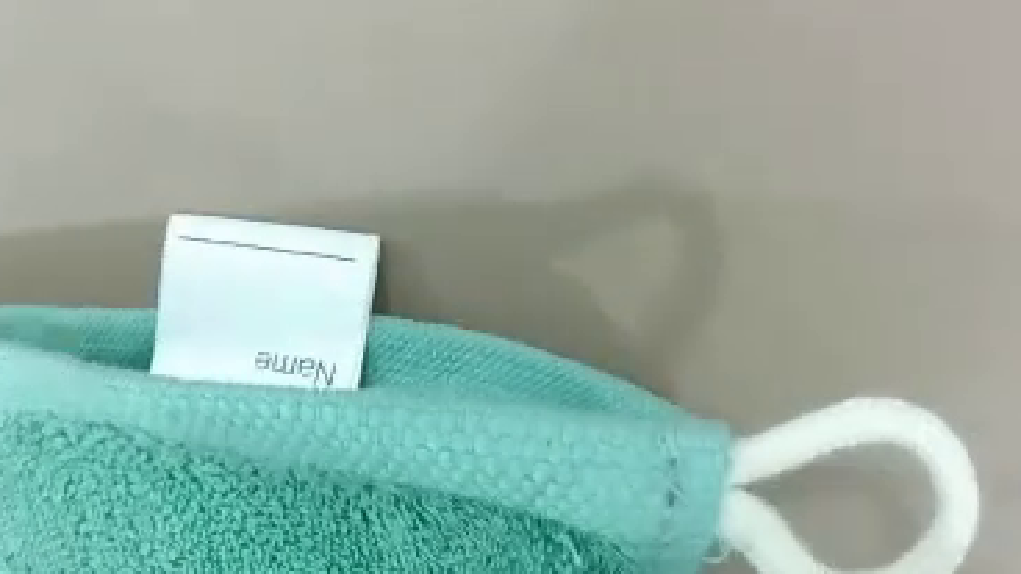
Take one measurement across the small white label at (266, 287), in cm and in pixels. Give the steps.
Actual size ≈ 2.2 cm
Edge pixels: (257, 383), (273, 226)
Size in the image = sqrt((273 - 257)^2 + (383 - 226)^2) = 158 px
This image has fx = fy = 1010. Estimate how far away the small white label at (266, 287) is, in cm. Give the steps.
Distance = focal length * actual size / size in the image = 1010 * 2.2 / 158 = 14.1 cm
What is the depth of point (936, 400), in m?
0.142
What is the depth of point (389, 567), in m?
0.142
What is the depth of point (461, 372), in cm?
13.7
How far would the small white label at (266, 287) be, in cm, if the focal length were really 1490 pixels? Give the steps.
Distance = focal length * actual size / size in the image = 1490 * 2.2 / 158 = 20.7 cm
